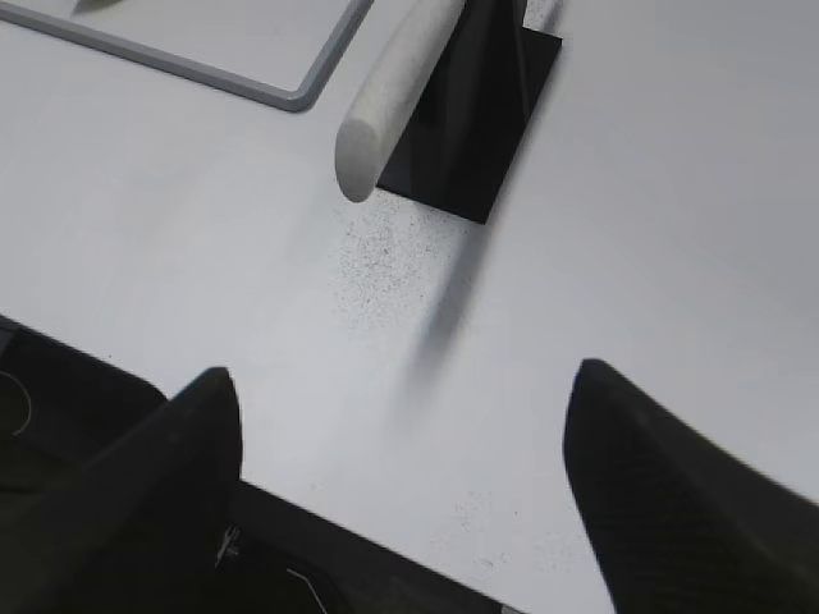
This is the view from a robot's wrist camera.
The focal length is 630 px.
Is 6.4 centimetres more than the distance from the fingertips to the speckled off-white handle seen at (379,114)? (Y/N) N
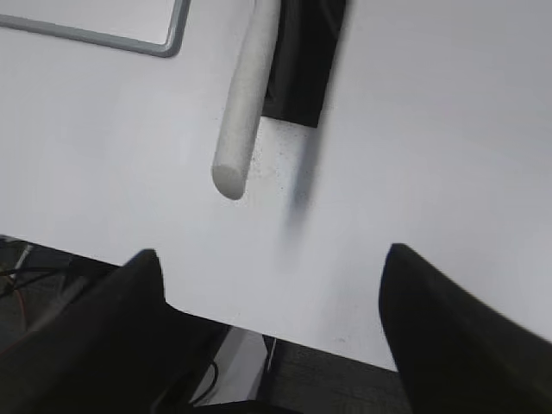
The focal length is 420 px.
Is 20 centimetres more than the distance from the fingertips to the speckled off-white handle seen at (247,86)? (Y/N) Y
